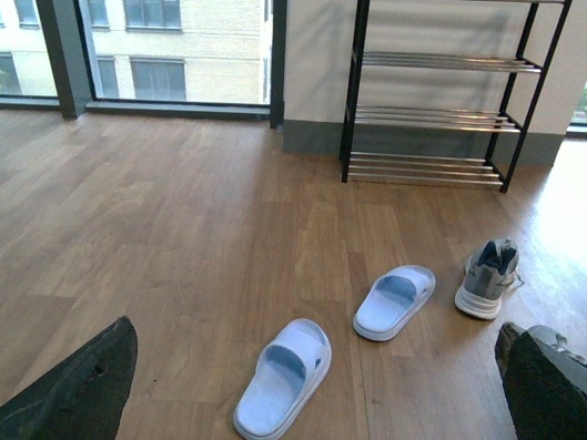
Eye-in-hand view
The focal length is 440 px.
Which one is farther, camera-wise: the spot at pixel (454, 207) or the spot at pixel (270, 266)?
the spot at pixel (454, 207)
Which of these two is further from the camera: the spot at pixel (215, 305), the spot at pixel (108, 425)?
the spot at pixel (215, 305)
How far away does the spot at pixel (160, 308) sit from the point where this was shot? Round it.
about 83 cm
